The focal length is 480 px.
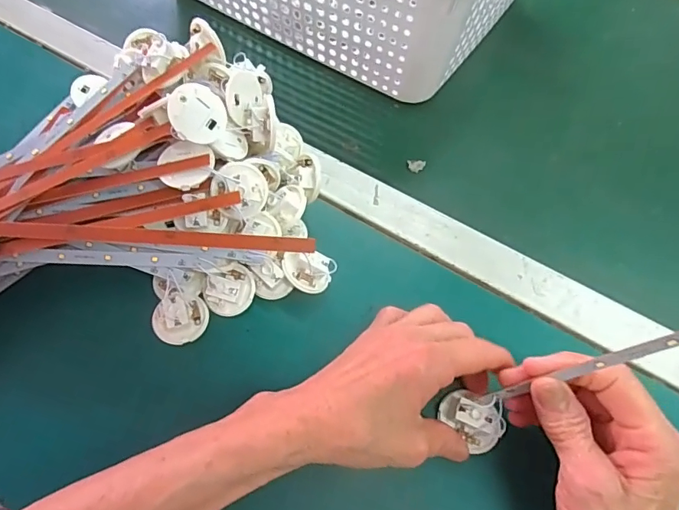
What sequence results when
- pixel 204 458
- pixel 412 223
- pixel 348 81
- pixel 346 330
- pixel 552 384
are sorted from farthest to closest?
pixel 348 81 > pixel 412 223 > pixel 346 330 > pixel 552 384 > pixel 204 458

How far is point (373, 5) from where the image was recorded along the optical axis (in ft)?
1.259

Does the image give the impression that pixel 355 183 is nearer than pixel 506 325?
No

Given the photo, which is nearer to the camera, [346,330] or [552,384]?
[552,384]

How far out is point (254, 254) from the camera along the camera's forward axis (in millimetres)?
323

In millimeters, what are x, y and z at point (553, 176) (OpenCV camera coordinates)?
(180, -67, 434)

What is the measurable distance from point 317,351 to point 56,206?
0.214 meters

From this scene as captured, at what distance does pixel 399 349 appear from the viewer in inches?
10.65

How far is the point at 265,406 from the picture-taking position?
0.892 ft

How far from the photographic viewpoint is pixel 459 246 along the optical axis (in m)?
0.379

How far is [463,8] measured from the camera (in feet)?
1.219

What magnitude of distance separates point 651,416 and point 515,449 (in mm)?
84

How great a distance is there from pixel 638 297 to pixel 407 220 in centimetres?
17.1

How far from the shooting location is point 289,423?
0.252 meters

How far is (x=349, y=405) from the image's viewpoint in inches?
10.05

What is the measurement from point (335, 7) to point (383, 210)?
175mm

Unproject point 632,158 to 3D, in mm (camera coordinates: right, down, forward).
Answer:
(253, -85, 453)

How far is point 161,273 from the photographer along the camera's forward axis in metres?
0.315

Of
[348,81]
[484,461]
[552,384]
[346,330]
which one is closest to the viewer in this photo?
[552,384]

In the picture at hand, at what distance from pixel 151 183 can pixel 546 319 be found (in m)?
0.298

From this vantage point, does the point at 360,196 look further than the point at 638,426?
Yes

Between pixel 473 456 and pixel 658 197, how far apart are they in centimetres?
28.0

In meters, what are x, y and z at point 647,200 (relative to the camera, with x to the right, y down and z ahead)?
(0.253, -0.045, 0.432)
